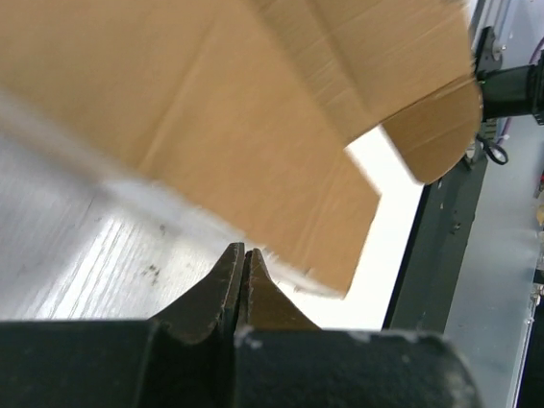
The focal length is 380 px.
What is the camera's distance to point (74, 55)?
11.7 centimetres

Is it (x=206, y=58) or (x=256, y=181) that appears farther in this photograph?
(x=256, y=181)

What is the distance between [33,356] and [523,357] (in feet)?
3.129

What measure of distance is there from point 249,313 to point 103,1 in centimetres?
11.1

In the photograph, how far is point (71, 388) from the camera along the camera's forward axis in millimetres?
29

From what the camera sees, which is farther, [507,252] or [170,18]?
[507,252]

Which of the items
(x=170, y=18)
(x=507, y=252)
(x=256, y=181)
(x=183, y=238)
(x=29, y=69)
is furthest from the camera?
(x=507, y=252)

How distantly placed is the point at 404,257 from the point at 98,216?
32.6cm

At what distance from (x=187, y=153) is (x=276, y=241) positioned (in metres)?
0.061

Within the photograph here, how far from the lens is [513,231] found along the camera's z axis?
0.673 meters

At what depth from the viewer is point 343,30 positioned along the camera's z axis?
0.647 feet

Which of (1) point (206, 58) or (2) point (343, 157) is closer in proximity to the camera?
(1) point (206, 58)

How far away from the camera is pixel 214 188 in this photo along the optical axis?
15.3 centimetres

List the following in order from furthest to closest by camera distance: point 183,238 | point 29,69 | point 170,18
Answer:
point 183,238, point 170,18, point 29,69

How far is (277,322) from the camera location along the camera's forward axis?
7.7cm

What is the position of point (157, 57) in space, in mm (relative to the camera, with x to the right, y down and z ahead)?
(-41, -53, 135)

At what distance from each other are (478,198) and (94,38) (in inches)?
21.81

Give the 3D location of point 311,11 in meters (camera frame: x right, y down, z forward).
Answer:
(0.020, -0.096, 0.190)

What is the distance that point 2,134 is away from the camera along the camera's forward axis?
0.162 metres

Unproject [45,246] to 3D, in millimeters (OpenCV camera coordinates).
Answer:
(-108, 20, 175)

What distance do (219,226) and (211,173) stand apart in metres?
0.023

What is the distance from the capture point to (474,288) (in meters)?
0.555

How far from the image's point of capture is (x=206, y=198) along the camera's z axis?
0.151 m
